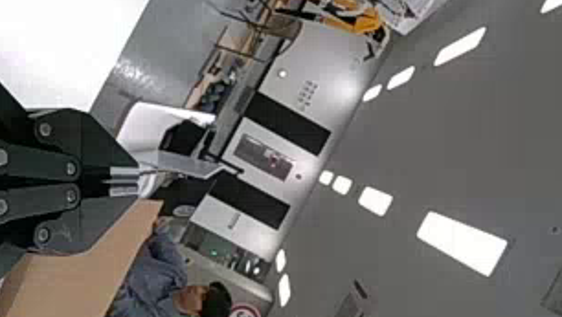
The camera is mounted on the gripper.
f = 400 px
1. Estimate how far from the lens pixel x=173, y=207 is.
1.564 metres
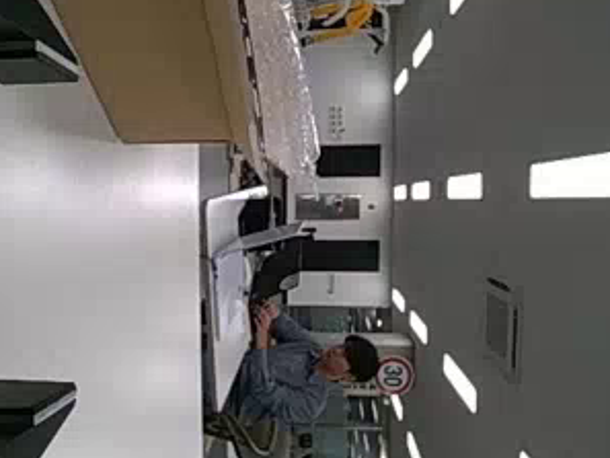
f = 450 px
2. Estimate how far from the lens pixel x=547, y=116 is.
3.424 metres
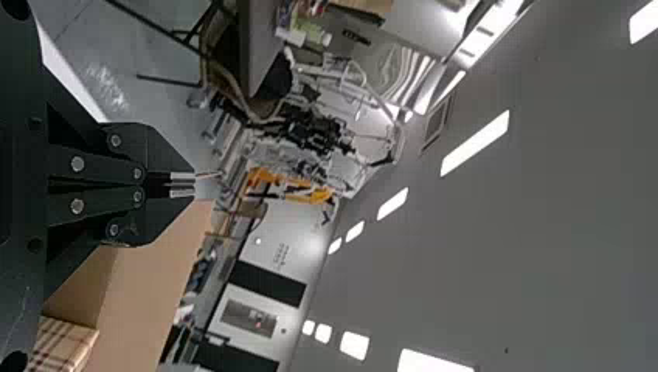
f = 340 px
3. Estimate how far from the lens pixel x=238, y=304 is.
8.095 metres
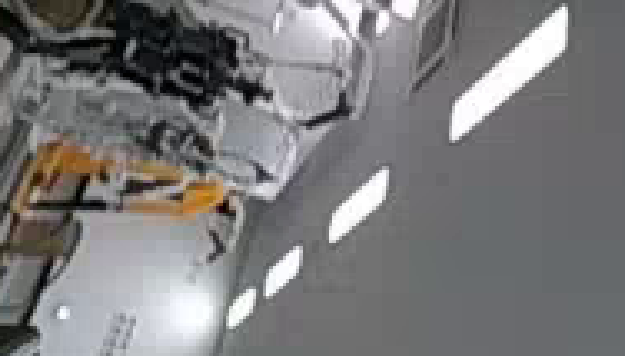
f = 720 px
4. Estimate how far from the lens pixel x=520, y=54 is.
3.882 metres
